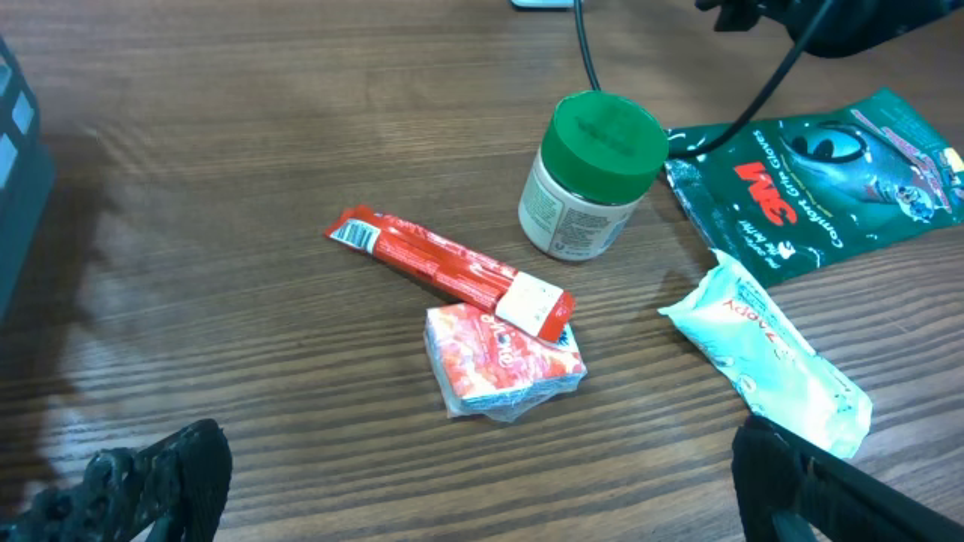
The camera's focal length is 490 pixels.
Operator: The red stick packet near <503, 291>, left or right of the fingertips, and how much? Answer in a sentence.
Robot: The side-to-side move that centers the gripper on the red stick packet near <503, 291> is 1.1 cm right.
Operator: Is the package near <835, 182> less than 20 cm from the gripper's fingertips?
Robot: No.
Operator: does the gripper need to shift right to line up with the bottle near <604, 149>
Robot: Yes.
Operator: At what distance from the camera does the bottle near <604, 149> appear? Answer in a sentence.
Robot: From the viewpoint of this photo, the bottle near <604, 149> is 25.5 cm away.
